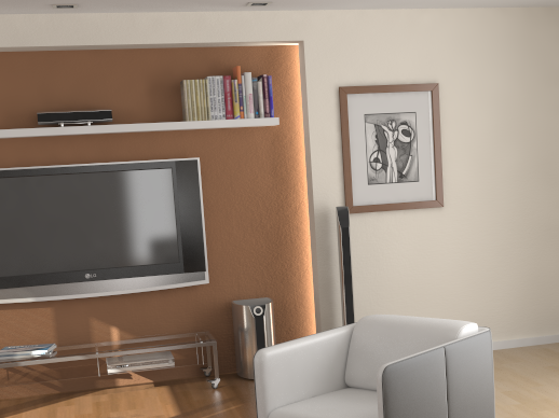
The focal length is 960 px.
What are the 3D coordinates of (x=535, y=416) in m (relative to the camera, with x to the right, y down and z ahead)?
(1.44, 1.17, 5.24)

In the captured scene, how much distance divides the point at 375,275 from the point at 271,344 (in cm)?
90

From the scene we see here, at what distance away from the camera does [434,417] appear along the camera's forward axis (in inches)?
163

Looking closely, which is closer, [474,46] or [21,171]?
[21,171]

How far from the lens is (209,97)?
21.8 feet

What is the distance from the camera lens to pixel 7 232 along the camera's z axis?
21.3 feet

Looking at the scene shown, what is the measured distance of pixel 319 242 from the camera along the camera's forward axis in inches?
266

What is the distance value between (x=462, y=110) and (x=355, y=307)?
1.62 metres

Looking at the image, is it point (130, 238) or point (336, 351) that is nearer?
point (336, 351)

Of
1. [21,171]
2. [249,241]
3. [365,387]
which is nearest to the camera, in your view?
[365,387]

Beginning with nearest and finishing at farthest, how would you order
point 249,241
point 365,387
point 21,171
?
1. point 365,387
2. point 21,171
3. point 249,241

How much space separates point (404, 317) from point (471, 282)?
94.5 inches

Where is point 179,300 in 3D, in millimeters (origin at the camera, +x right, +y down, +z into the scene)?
(-703, 647, 6820)

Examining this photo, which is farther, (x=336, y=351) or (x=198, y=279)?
(x=198, y=279)

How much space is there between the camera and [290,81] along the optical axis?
22.7 ft

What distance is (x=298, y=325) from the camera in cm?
700

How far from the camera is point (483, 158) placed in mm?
6968

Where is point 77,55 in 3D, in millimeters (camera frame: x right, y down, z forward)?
(-1339, -1016, 6618)

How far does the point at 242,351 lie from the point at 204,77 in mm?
1927

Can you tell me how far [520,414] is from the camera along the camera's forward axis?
5.31 m

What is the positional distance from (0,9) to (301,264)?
2.61 metres

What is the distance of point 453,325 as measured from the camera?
14.6ft

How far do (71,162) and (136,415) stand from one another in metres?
1.81
